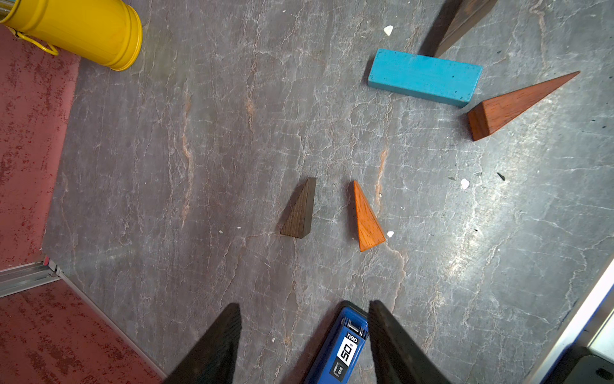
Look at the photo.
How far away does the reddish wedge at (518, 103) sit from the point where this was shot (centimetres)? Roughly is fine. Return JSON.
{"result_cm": 16}
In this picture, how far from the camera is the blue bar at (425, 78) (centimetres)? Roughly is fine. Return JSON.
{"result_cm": 19}
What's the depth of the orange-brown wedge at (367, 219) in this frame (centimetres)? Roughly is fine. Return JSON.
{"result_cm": 20}
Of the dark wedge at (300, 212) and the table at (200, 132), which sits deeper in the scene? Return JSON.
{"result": "table"}
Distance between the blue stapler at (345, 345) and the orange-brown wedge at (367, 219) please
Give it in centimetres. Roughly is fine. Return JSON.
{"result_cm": 11}
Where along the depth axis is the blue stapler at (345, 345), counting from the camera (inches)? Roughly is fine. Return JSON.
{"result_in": 8}
